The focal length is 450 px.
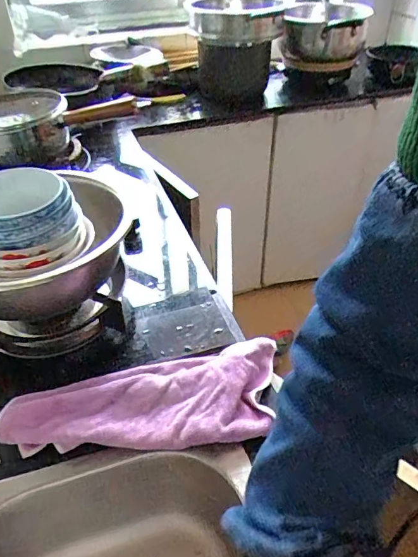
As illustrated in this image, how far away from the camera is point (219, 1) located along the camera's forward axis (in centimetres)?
137.4

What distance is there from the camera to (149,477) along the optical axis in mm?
526

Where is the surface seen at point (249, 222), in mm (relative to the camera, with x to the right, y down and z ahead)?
(150, -206, 1680)

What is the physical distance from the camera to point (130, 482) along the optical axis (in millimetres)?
519

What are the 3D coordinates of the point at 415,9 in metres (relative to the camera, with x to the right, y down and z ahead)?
(0.710, -0.922, 1.589)

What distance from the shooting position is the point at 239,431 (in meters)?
0.502

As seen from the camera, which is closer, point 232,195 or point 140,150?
point 140,150

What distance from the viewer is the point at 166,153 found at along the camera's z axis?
1343 mm

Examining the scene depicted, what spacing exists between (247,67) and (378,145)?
552mm

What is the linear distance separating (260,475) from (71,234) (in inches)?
14.71

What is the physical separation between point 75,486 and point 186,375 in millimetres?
178

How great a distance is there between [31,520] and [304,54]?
147.3 cm

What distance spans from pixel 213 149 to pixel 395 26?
0.896 meters

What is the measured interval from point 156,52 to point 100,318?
122.3cm

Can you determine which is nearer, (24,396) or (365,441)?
(365,441)

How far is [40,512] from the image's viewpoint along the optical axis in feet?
1.586

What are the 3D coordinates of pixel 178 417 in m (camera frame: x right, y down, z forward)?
(-0.036, 0.163, 0.518)

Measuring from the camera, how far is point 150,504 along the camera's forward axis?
0.550 metres

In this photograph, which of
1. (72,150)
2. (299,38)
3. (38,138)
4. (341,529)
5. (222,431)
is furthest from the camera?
(299,38)

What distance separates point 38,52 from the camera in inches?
59.12

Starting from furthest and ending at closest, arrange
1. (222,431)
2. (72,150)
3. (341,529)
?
(72,150)
(222,431)
(341,529)

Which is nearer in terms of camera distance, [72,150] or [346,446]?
[346,446]

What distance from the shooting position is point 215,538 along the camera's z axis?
545 millimetres
